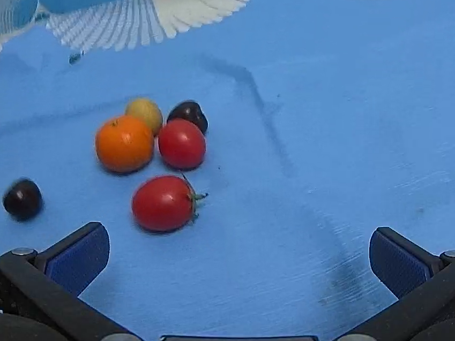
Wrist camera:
Query: Is the red tomato seen at [179, 139] over 0.05 metres wide?
a) Yes
b) No
Result: b) No
Query: In the wrist camera's frame, what's the left/right, up/down and forward/back translation from the dark fruit seen at [188, 111] to the red tomato seen at [179, 139]? Give it in m.
Result: left by 0.002 metres / down by 0.019 metres / back by 0.026 metres
